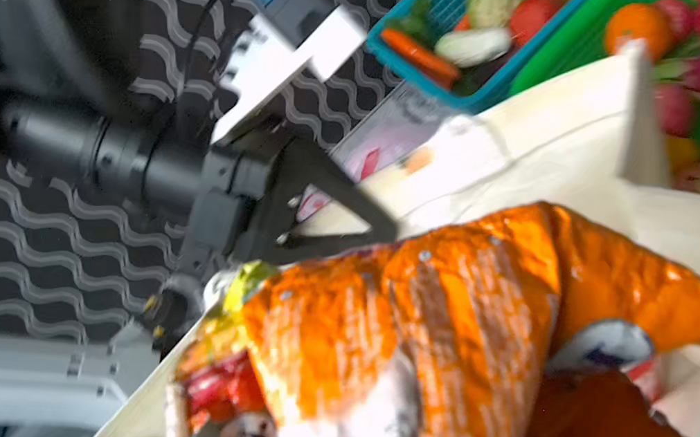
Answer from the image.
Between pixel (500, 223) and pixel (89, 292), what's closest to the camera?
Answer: pixel (500, 223)
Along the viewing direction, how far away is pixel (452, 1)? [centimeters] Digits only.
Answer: 68.3
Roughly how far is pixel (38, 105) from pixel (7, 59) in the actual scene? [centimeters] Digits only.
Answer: 3.2
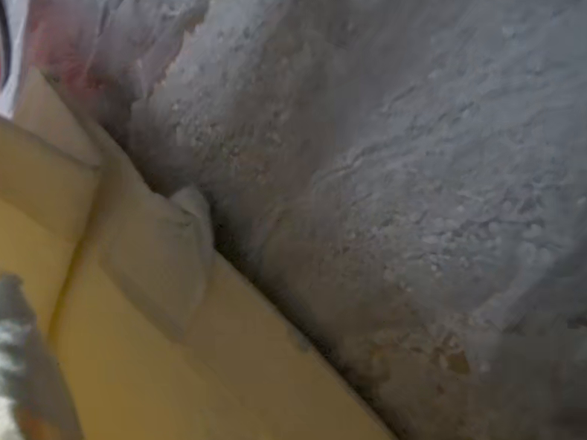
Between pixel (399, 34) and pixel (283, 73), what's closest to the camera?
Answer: pixel (399, 34)
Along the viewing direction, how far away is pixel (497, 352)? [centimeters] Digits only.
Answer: 11.4
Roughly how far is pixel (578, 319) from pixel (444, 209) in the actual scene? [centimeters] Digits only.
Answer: 3.3
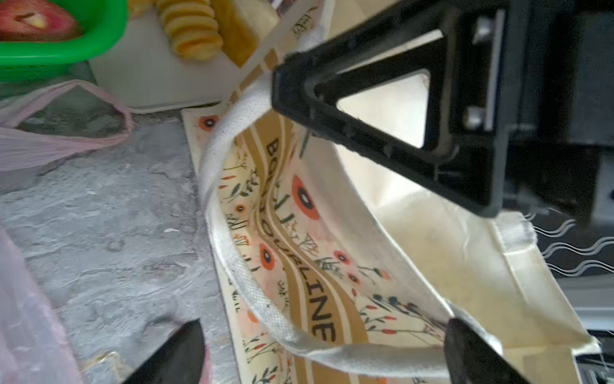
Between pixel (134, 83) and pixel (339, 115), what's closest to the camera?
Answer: pixel (339, 115)
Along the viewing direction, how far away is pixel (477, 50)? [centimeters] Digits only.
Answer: 7.7
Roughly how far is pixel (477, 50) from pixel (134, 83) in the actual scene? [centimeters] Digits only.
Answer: 37.3
